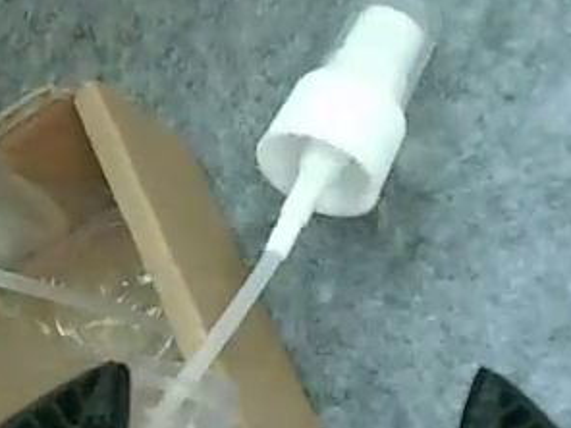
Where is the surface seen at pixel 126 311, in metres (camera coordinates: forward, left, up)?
(0.196, 0.036, -0.022)

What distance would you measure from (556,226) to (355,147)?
0.04m

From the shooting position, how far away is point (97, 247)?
0.650ft

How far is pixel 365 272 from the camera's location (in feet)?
0.58

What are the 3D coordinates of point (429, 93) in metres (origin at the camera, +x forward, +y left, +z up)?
(0.178, -0.028, 0.024)

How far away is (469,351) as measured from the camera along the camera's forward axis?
16.5cm

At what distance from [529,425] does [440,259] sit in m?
0.06

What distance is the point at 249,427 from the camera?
0.457ft

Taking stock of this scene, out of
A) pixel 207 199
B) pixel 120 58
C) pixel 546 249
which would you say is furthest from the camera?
pixel 120 58

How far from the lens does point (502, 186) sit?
0.17 meters

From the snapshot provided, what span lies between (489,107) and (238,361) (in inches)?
2.72

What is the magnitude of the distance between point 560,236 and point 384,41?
1.86 inches

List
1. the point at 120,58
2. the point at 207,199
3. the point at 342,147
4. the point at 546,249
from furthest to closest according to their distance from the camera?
the point at 120,58, the point at 207,199, the point at 546,249, the point at 342,147

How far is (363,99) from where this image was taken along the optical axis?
0.14 metres

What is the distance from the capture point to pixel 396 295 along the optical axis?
173mm

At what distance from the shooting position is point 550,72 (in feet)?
0.55

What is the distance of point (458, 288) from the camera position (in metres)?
0.17

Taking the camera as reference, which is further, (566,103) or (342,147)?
(566,103)

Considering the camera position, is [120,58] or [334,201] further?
[120,58]

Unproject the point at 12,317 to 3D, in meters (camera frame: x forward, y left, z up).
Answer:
(0.210, 0.068, -0.026)

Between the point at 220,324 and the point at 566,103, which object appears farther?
the point at 566,103

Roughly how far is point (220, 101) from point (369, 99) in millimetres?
62

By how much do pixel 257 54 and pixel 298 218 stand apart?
0.07m
